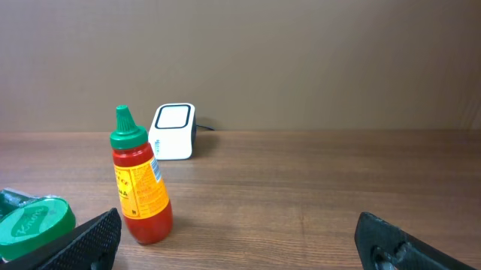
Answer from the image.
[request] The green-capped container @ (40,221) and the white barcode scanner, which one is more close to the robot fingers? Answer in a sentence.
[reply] I'd say the green-capped container.
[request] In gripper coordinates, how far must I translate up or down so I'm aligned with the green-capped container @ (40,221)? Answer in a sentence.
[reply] The gripper should go 11.5 cm down.
